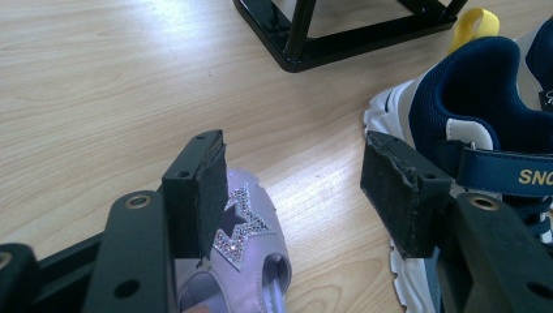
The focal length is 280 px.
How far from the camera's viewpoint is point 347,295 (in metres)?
0.184

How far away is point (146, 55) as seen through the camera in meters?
0.267

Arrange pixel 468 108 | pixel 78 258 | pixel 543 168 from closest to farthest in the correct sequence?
pixel 78 258 → pixel 543 168 → pixel 468 108

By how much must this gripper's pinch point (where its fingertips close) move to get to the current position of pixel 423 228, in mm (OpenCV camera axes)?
(37, 25, -28)

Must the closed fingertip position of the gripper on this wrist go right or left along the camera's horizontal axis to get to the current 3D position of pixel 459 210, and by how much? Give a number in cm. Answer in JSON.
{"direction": "right", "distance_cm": 4.0}

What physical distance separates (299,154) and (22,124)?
0.212 metres

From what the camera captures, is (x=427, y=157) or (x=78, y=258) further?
(x=427, y=157)

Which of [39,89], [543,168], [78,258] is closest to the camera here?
[78,258]

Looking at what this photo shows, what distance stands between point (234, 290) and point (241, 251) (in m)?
0.019

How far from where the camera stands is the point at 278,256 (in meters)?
0.157

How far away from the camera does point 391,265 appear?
0.642ft

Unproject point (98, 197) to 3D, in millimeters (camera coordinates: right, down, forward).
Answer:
(-121, 28, 192)

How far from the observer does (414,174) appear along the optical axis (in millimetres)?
79

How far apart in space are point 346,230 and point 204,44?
223 millimetres

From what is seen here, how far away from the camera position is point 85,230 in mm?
180

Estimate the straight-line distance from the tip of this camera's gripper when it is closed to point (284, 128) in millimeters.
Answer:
141

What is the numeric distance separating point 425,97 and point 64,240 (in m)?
0.248

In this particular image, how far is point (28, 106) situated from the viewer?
220 mm

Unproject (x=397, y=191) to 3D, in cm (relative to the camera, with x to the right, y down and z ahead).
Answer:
(3.7, 1.0, 8.6)

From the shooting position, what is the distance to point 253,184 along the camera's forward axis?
0.567 ft

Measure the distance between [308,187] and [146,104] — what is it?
0.151 m

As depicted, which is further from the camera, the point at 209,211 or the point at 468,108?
the point at 468,108

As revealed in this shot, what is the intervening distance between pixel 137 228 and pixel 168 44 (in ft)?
0.858

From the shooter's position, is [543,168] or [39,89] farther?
[39,89]

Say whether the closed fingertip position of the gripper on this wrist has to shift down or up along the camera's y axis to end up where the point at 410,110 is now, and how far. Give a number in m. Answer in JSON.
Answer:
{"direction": "up", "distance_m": 0.028}

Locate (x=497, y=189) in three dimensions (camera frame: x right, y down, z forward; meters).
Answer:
(0.111, 0.017, 0.140)

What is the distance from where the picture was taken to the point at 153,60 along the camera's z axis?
265 mm
